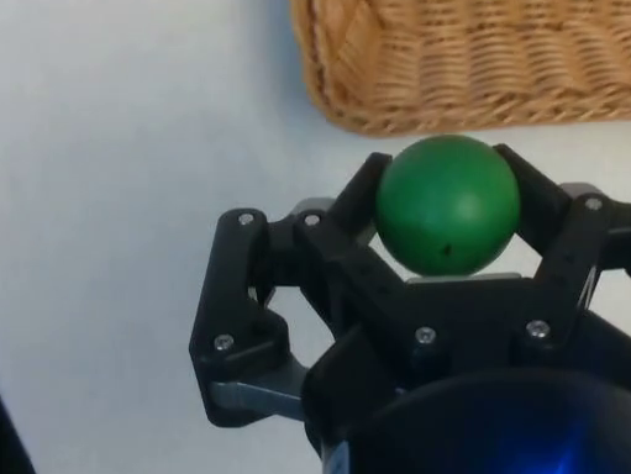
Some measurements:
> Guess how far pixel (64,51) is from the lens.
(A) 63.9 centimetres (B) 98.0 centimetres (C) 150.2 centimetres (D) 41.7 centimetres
D
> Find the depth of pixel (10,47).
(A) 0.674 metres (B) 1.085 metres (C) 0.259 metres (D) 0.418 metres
D
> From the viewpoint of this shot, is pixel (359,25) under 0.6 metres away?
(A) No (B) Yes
B
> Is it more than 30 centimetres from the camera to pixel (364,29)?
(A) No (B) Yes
B
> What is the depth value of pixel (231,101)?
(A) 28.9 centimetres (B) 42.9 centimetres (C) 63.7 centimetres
B
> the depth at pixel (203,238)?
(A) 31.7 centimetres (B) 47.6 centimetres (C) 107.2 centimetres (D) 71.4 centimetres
B
